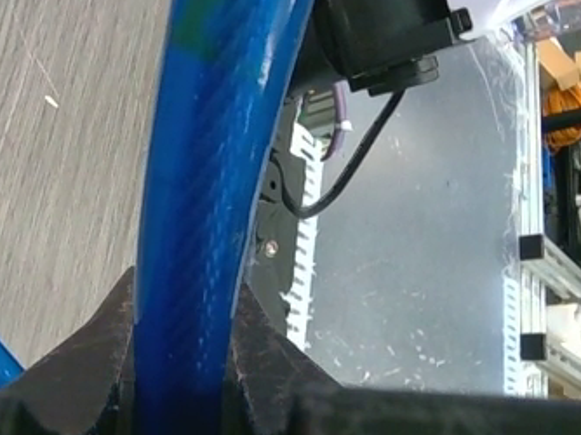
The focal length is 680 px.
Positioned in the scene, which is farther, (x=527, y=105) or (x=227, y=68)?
(x=527, y=105)

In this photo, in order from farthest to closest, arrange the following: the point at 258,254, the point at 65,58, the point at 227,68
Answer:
the point at 258,254, the point at 65,58, the point at 227,68

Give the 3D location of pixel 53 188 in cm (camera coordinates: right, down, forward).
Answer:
(-12.0, -1.4, 33.2)

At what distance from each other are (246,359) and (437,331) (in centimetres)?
56.6

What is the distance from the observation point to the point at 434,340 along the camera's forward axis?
630mm

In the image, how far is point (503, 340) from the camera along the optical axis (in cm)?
75.4

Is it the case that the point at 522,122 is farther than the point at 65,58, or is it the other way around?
the point at 522,122

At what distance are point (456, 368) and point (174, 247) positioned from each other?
624mm

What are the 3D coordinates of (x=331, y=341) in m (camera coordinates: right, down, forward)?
(0.028, 0.089, 0.504)

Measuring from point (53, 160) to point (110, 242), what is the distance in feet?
0.18

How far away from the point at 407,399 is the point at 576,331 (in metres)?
0.97

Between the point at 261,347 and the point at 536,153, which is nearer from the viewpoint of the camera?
the point at 261,347

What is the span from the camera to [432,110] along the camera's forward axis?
70.4cm

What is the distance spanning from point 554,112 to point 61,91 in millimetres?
3579

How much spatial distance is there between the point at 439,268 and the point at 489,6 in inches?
13.39

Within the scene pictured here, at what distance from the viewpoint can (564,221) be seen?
12.424ft

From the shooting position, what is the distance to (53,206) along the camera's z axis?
33.0 centimetres

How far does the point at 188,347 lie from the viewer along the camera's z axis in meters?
0.08

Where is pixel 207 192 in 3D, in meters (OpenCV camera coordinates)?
(-0.008, -0.002, 0.066)

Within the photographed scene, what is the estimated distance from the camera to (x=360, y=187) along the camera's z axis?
0.57 m

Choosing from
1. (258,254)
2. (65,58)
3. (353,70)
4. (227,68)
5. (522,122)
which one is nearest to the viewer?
(227,68)

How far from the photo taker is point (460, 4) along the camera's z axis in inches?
14.29

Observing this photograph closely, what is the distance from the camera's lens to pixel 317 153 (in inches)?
20.80
